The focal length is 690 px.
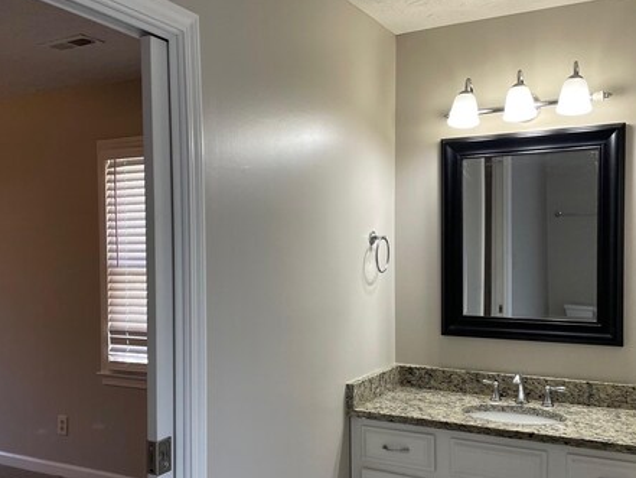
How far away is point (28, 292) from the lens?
14.3ft

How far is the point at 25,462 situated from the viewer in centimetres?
438

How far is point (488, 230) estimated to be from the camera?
3164 millimetres

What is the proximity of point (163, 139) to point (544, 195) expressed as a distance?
1.83m

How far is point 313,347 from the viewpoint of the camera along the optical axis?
260 cm

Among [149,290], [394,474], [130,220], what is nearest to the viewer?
[149,290]

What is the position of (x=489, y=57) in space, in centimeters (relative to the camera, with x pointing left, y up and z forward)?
(-77, 81, 318)

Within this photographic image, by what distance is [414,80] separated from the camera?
3.33 metres

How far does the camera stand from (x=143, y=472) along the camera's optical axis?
13.2 ft

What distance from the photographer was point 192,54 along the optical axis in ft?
6.25

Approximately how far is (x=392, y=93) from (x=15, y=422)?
322 cm

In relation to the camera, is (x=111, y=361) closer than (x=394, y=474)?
No

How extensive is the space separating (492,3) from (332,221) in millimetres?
1156

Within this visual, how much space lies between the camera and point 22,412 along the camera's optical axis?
4.40m

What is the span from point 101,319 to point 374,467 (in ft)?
6.76

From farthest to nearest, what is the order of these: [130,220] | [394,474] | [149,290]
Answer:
[130,220], [394,474], [149,290]

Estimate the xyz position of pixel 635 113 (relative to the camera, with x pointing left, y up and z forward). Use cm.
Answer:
(-129, 51, 291)

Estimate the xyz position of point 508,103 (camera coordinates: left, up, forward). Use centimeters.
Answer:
(-80, 57, 297)

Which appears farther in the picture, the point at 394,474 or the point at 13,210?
the point at 13,210

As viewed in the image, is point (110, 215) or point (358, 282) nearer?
point (358, 282)

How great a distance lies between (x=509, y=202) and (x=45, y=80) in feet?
8.85

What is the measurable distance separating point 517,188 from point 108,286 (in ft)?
7.90

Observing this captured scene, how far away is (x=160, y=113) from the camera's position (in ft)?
6.12
